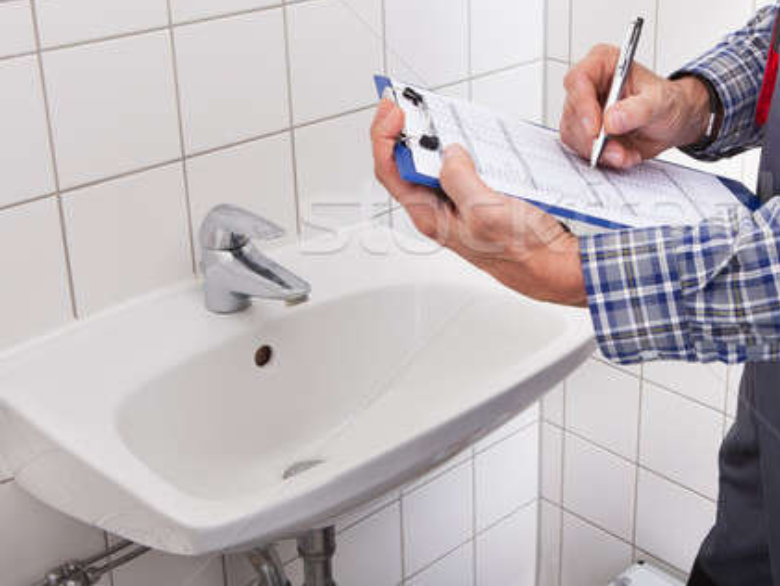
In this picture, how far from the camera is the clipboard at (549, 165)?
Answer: In camera coordinates, the clipboard at (549, 165) has a depth of 123.8cm.
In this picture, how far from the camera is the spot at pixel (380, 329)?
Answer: In camera coordinates, the spot at pixel (380, 329) has a depth of 169.7cm.
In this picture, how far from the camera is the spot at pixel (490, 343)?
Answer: In camera coordinates, the spot at pixel (490, 343) has a depth of 170.2cm.
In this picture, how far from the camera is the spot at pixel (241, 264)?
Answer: In camera coordinates, the spot at pixel (241, 264) has a depth of 155.3cm.
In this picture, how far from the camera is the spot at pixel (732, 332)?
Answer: In camera coordinates, the spot at pixel (732, 332) has a depth of 109.2cm.
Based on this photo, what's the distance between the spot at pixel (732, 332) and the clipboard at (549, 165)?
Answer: The distance from the spot at pixel (732, 332) to the clipboard at (549, 165) is 21.6cm.
